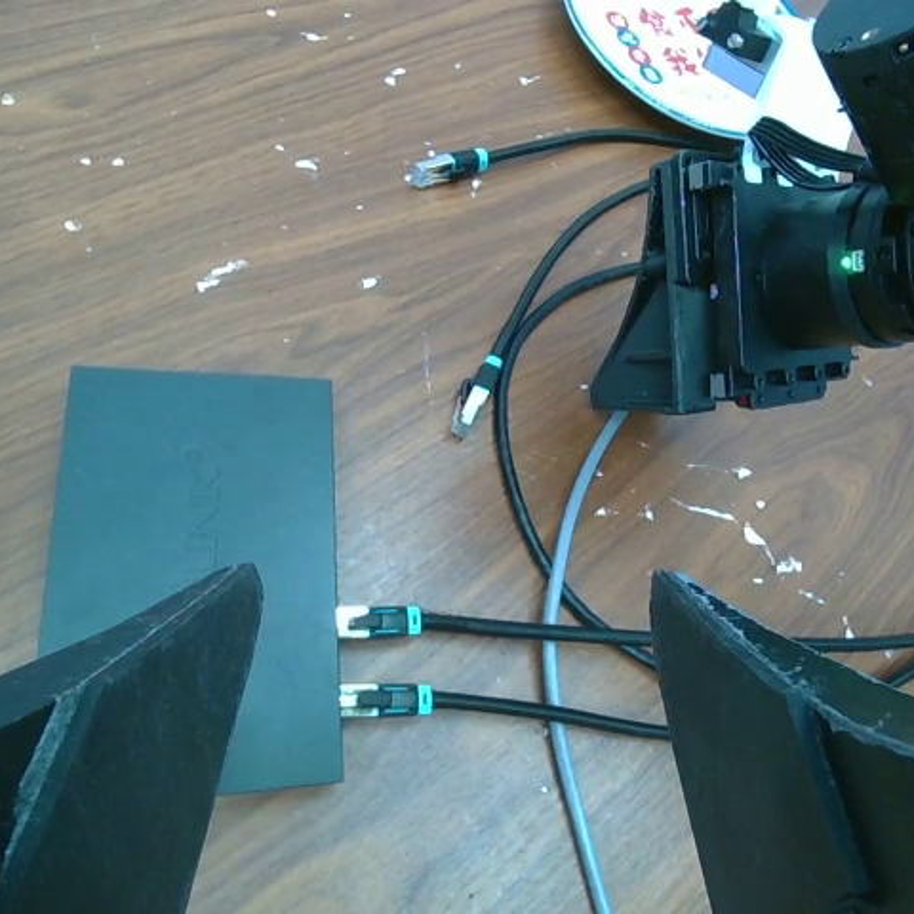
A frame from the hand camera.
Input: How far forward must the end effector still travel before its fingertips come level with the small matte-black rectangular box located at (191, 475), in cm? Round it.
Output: 10 cm.
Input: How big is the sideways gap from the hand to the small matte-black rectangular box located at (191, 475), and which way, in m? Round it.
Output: Left by 0.11 m.
